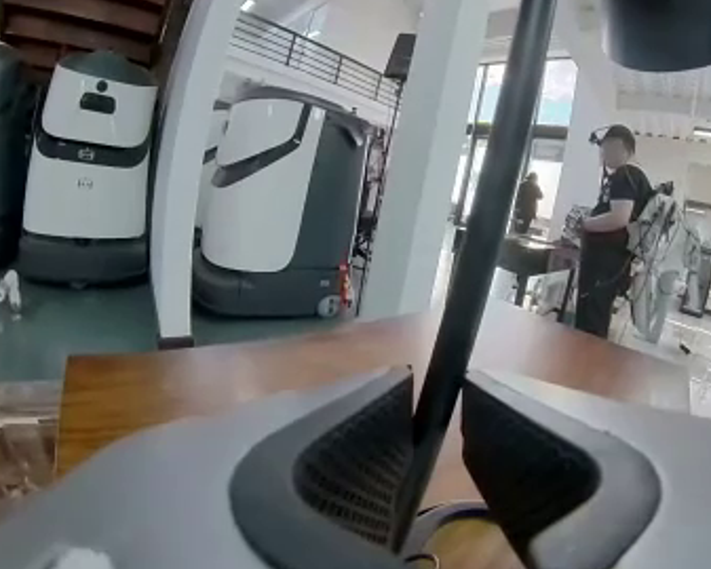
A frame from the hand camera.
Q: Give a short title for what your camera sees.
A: Gripper at work in a bright robot workshop
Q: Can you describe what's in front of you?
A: My gripper's two jaws are around a dark pole above a wooden table, with large white-and-dark wheeled machines on the left and a person in a black cap and dark clothes standing on the right in a bright room.
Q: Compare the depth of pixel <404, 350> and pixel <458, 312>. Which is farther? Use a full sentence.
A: Comparing how far pixel <404, 350> and pixel <458, 312> are from the camera, the farther is pixel <404, 350>.
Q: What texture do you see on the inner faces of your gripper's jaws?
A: They are black with a ridged, grid-like texture.
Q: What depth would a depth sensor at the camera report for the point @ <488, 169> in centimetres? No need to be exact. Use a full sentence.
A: From the look of it, the point @ <488, 169> is 8 cm from the camera.
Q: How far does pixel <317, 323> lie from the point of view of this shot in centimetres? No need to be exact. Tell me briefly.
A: The depth of pixel <317, 323> is 161 cm.
